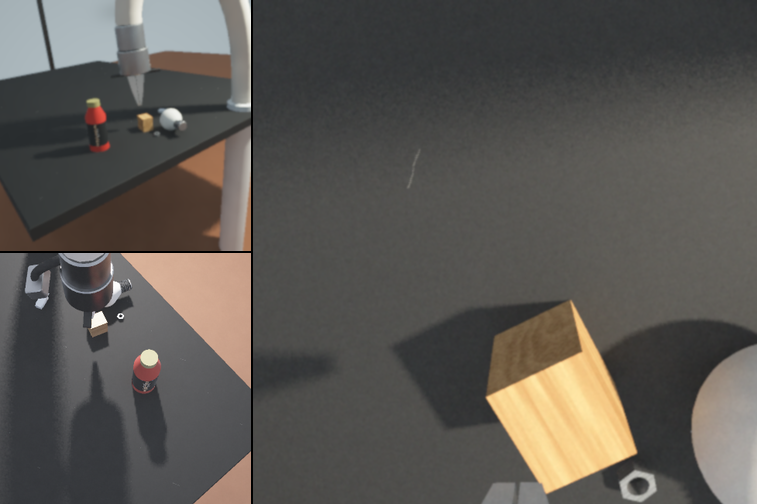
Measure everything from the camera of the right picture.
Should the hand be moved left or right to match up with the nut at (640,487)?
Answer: right
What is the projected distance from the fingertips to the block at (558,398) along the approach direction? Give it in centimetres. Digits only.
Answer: 3
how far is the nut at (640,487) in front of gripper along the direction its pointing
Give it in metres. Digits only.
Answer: 0.07
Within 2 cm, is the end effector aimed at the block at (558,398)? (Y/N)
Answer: Y
